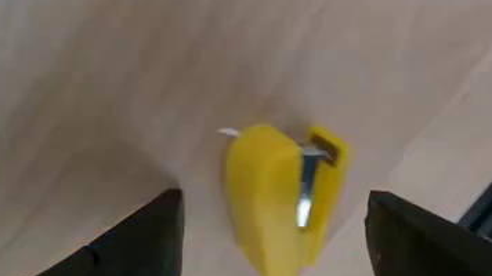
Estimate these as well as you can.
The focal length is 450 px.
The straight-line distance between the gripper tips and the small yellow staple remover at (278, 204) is 0.3 in.
